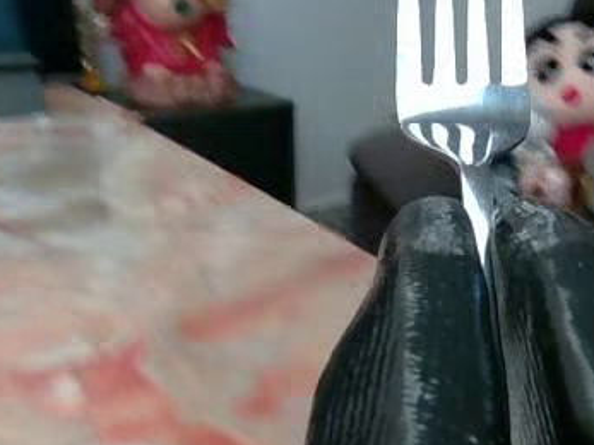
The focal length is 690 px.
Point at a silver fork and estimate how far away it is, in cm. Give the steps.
Location: (473, 122)
Edges: (396, 86), (524, 86)
Apparent span = 524 − 396 = 128 px
Physical span ≈ 2.1 cm
Distance from the camera = focal length × physical span / apparent span = 690 × 2.1 / 128 = 11.3 cm
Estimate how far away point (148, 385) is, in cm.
30.7
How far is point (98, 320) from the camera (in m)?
0.359
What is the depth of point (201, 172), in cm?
60.4
